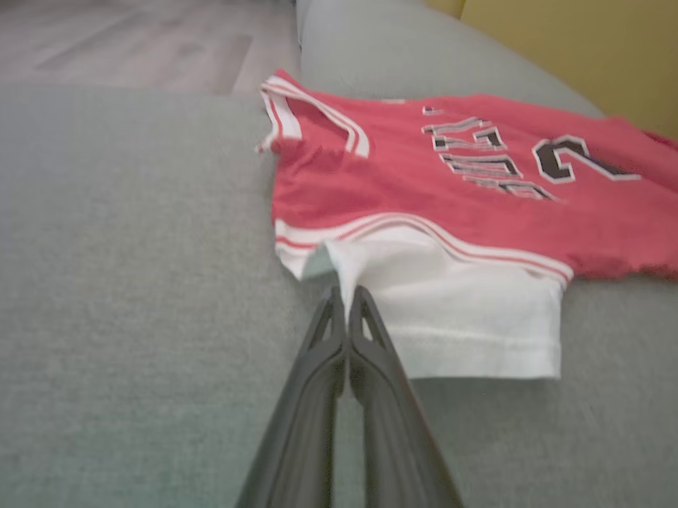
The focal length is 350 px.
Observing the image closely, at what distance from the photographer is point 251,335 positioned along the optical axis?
140 mm

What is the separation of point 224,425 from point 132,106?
277 mm

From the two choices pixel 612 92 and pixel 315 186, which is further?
pixel 612 92

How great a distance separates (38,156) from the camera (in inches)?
8.41

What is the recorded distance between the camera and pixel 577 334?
0.164 metres

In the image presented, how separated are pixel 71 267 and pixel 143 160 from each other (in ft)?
0.313

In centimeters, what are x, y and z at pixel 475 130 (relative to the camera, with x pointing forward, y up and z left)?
(30.7, 11.0, -12.1)

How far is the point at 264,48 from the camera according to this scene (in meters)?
1.856

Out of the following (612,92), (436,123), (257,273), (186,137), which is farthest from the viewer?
(612,92)

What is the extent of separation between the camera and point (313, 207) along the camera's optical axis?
0.646 ft

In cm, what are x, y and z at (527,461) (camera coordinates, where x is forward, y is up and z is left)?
(12.1, -7.7, -7.0)

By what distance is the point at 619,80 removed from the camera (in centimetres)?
68.1

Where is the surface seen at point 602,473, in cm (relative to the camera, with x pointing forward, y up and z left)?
(12.2, -8.4, -10.1)

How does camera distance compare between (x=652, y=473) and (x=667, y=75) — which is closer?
(x=652, y=473)

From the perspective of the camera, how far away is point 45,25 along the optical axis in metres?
1.657

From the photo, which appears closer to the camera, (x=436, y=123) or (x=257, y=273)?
(x=257, y=273)

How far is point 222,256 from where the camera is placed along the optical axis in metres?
0.167

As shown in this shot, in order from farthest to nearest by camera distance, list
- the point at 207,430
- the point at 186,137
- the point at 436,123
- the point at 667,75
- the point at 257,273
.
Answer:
the point at 667,75, the point at 436,123, the point at 186,137, the point at 257,273, the point at 207,430

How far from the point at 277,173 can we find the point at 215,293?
0.292 ft

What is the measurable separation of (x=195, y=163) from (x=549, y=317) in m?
0.217

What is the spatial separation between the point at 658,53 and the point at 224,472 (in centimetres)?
91.5

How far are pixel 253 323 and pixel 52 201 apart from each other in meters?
0.135

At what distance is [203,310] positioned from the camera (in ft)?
0.475
